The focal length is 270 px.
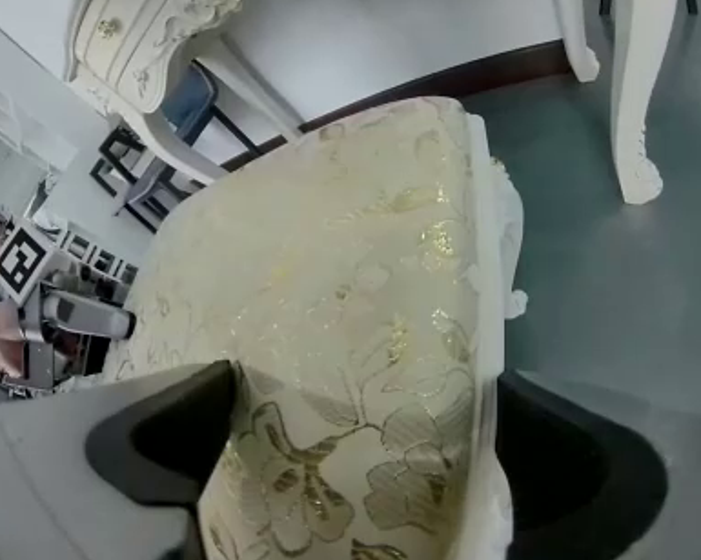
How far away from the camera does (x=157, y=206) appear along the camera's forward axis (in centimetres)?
93.3

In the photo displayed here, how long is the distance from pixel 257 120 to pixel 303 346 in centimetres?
107.1

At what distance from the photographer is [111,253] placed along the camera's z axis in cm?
166.3

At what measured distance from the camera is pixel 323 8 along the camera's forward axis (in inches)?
19.91

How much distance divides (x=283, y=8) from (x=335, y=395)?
89.0 cm

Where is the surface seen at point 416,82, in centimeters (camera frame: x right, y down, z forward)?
(18.9, -56.3, 65.5)

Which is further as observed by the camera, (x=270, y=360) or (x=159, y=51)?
(x=159, y=51)

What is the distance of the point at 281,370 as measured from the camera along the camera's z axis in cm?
10.1

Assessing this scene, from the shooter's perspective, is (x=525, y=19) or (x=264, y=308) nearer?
(x=264, y=308)

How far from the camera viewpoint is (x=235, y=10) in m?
0.245

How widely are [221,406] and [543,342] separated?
0.474 m

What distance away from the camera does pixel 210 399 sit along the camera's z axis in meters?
0.087

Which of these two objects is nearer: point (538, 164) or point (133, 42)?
point (133, 42)

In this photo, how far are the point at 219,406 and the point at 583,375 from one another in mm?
483

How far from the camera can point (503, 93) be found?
22.40 inches

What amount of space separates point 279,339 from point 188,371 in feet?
0.113

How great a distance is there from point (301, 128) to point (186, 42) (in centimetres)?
65.5

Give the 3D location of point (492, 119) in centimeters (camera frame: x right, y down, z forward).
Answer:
(36.2, -39.9, 57.2)

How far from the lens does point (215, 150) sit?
3.847 feet

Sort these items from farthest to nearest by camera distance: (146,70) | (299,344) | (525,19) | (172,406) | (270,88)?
(270,88), (525,19), (146,70), (299,344), (172,406)

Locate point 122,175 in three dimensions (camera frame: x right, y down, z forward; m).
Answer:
(-0.916, -0.386, 0.869)

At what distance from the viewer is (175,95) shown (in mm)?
742

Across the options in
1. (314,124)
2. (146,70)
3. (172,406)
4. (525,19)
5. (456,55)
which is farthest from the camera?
(314,124)
